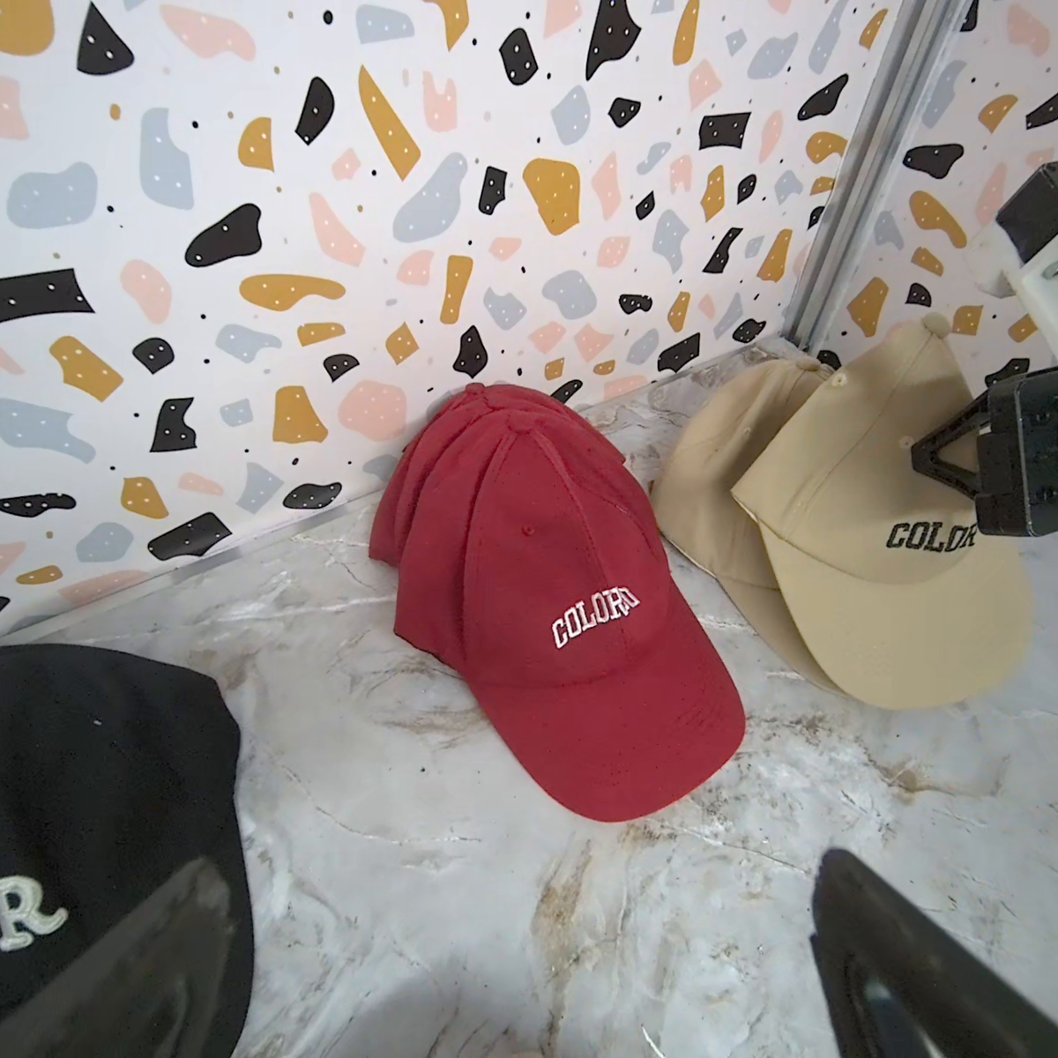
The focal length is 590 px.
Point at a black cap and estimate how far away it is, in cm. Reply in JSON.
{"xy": [22, 787], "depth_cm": 27.3}
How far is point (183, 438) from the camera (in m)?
0.411
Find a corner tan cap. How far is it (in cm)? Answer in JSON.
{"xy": [904, 592], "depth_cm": 39.1}
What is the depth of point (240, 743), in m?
0.376
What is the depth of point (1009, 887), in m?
0.332
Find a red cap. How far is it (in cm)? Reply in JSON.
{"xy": [539, 597], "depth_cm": 35.6}
